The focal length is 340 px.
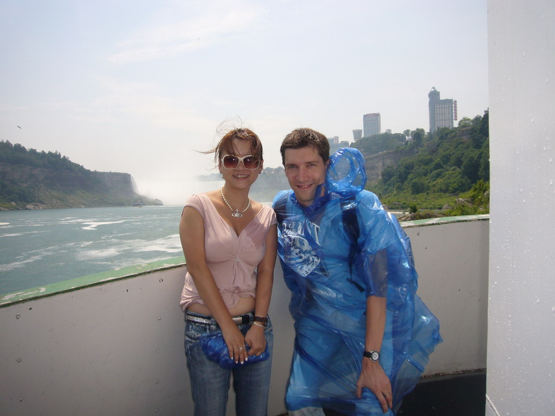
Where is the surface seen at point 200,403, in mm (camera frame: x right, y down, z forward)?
(-278, 711, 1251)

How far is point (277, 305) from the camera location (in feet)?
6.11

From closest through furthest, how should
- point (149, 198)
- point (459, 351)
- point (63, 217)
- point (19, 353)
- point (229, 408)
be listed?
point (19, 353), point (229, 408), point (459, 351), point (63, 217), point (149, 198)

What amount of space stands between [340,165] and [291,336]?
1.05m

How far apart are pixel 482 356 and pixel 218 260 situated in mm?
2142

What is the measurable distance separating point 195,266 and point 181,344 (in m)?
0.57

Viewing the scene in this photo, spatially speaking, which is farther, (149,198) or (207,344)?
(149,198)

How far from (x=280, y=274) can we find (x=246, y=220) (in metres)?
0.55

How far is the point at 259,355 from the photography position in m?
1.30

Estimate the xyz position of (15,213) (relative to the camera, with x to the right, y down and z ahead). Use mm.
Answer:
(-19711, 429, 25969)

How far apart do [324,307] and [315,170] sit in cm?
56

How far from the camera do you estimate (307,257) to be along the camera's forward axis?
4.60ft

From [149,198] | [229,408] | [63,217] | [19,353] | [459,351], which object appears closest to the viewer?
[19,353]

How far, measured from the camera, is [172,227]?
2902 cm

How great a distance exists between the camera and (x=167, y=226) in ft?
97.4

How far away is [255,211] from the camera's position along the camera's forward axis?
1.47 meters

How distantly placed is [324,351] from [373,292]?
38cm

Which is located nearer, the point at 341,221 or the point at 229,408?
the point at 341,221

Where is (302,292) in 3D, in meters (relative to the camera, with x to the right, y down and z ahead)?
(0.11, 0.37, 1.51)

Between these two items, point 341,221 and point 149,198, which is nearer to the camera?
point 341,221

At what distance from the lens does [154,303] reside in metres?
1.51

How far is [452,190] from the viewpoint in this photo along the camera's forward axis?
4016 cm

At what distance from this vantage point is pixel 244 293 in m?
1.36
